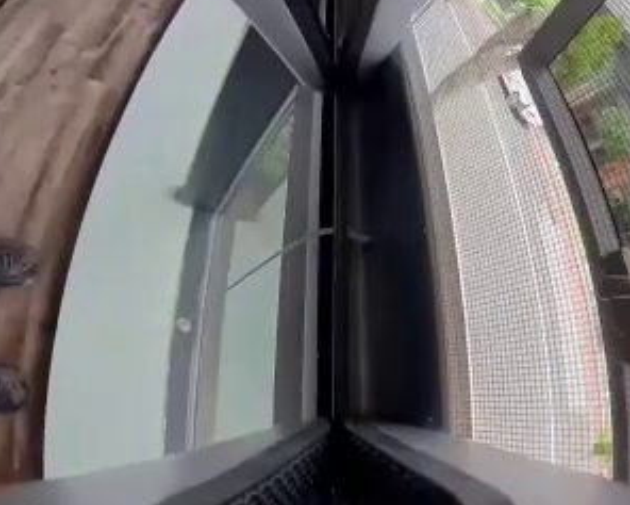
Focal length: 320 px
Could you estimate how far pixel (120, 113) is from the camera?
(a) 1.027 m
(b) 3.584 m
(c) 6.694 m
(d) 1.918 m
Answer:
a
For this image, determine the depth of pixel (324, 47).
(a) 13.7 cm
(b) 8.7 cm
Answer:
a
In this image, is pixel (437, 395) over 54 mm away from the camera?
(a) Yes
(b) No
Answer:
a
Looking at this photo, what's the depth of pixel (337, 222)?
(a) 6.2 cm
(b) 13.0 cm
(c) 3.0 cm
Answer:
b
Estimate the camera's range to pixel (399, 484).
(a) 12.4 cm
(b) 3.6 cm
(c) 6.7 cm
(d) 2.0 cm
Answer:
c
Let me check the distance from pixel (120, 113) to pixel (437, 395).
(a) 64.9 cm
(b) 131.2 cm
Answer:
b
